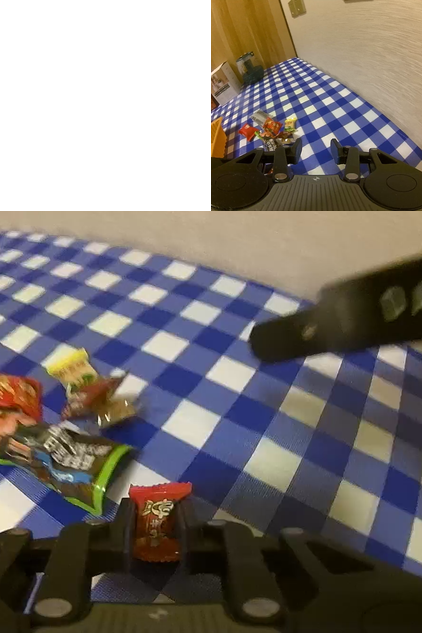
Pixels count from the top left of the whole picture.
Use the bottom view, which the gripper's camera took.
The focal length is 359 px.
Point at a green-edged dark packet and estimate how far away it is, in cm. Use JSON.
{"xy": [54, 455], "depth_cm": 18.1}
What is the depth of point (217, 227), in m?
0.317
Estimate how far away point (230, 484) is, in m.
0.190
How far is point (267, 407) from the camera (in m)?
0.224
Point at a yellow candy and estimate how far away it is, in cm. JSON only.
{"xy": [73, 367], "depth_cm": 24.2}
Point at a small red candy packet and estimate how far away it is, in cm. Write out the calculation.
Position in the image: (158, 521)
Edges: (160, 484), (160, 563)
Apparent size = 563 − 484 = 79 px
Actual size ≈ 3.4 cm
Depth = focal length × actual size / apparent size = 359 × 3.4 / 79 = 15.5 cm
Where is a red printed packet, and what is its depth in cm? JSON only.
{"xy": [8, 398], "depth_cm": 20.7}
